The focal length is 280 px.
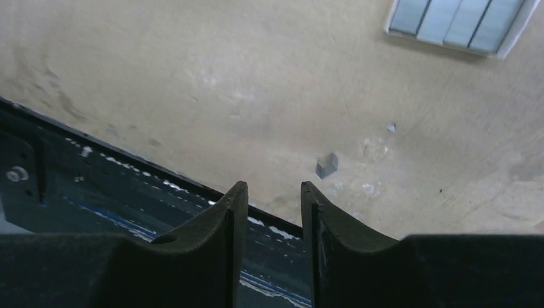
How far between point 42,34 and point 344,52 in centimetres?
19.9

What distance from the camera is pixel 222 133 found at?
0.19 m

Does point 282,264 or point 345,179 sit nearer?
point 345,179

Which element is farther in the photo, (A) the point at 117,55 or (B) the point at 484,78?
(A) the point at 117,55

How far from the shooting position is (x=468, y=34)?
128mm

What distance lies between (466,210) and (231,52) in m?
0.18

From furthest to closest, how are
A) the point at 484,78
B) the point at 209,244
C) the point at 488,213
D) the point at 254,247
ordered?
1. the point at 254,247
2. the point at 488,213
3. the point at 484,78
4. the point at 209,244

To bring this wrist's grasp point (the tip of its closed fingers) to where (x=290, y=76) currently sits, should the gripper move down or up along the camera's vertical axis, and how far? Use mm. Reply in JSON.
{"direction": "up", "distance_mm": 63}

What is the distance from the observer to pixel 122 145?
213 millimetres

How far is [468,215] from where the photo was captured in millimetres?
178

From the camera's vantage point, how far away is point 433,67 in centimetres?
14.5

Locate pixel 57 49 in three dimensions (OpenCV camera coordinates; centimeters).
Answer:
(-15.0, -7.4, 18.8)

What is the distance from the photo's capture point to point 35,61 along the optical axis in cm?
19.6

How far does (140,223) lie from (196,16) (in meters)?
0.18

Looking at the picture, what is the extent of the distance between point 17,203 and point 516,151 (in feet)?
1.30

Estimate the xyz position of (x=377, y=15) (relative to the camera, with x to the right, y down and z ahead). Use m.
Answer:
(0.051, -0.073, 0.140)

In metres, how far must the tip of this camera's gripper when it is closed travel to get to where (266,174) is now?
0.05

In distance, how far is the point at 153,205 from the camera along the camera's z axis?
0.23 m

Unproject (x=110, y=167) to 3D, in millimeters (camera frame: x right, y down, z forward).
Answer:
(-134, 7, 222)

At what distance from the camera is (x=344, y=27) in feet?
0.48

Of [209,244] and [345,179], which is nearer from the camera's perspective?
[209,244]

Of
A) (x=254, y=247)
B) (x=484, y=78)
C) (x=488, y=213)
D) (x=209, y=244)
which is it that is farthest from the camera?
(x=254, y=247)

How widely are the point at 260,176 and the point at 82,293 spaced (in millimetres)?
168

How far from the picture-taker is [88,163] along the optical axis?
22.5cm

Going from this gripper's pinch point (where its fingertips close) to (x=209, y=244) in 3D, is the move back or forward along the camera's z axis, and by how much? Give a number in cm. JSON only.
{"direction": "back", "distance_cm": 8.1}

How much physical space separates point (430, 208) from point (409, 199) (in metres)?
0.01

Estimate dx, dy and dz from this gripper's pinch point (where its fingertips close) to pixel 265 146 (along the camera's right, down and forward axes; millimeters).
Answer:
(-6, -23, 37)
